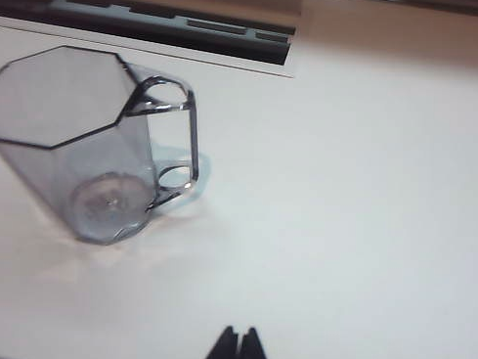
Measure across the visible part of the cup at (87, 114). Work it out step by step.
Actual span ≈ 12.3 cm
Endpoints: (30, 54), (168, 200)
Apparent span = sqrt((168 - 30)^2 + (200 - 54)^2) = 201 px
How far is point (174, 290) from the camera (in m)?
0.272
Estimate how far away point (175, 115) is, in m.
0.367
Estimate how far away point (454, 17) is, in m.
0.481
